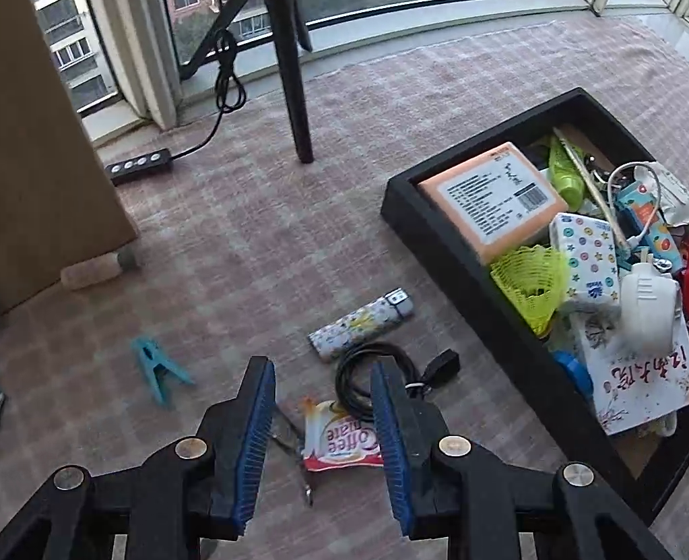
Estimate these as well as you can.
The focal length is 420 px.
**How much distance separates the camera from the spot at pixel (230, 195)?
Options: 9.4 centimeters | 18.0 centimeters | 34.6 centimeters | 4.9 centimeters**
34.6 centimeters

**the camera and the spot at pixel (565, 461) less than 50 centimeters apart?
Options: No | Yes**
Yes

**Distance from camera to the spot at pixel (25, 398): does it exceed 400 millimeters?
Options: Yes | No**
No

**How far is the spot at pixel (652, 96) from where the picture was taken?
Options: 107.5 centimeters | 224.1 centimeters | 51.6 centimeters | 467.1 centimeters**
51.6 centimeters

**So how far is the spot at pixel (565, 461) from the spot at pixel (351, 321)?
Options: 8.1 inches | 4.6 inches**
8.1 inches

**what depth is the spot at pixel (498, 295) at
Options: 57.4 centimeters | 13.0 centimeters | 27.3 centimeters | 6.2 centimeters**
27.3 centimeters

